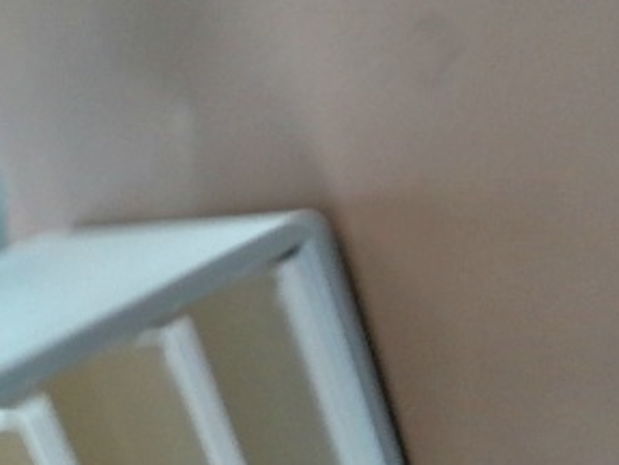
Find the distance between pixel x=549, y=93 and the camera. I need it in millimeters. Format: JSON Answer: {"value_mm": 278}
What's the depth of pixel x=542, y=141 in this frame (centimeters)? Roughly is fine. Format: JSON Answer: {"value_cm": 29}
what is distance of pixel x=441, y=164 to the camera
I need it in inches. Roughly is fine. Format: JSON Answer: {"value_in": 13}
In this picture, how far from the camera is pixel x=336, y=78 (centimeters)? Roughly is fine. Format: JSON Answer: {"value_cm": 35}
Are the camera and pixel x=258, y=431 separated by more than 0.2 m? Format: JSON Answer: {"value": true}
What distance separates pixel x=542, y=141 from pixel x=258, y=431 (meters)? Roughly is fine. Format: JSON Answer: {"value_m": 0.20}
